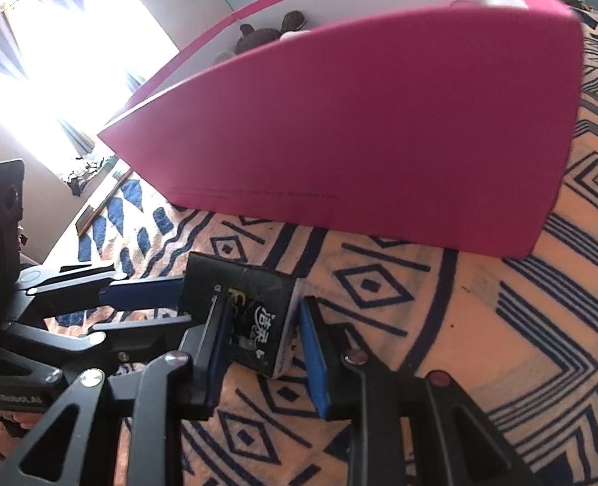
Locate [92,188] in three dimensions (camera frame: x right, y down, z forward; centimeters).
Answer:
(-151.3, -40.1, 166.2)

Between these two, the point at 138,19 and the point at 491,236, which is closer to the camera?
the point at 491,236

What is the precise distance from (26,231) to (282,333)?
2.27 m

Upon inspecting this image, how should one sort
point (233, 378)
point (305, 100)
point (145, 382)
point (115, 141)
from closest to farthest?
point (145, 382) < point (305, 100) < point (233, 378) < point (115, 141)

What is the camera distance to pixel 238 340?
0.12 metres

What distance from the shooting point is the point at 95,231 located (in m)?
0.33

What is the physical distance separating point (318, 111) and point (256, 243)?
0.11 metres

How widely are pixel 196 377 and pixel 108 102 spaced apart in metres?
2.65

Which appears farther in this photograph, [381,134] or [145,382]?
[381,134]

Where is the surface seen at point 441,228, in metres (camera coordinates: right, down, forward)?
(0.063, -0.006, 0.114)

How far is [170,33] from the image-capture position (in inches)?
68.86

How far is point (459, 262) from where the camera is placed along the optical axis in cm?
11.8

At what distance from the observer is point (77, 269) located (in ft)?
0.48

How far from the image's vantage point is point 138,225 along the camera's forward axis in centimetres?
27.0

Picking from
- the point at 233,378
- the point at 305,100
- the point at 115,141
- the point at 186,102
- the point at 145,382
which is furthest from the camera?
the point at 115,141

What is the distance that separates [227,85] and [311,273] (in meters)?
0.10

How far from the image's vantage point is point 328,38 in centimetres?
6.0

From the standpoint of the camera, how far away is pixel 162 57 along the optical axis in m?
1.98

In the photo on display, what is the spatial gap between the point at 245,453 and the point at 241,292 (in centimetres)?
8.1

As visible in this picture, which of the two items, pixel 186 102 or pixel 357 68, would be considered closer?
pixel 357 68

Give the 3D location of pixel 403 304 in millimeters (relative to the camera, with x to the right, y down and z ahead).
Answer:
(48, 28, 121)

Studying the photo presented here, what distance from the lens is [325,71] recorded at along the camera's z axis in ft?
0.23

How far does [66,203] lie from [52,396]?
7.170ft
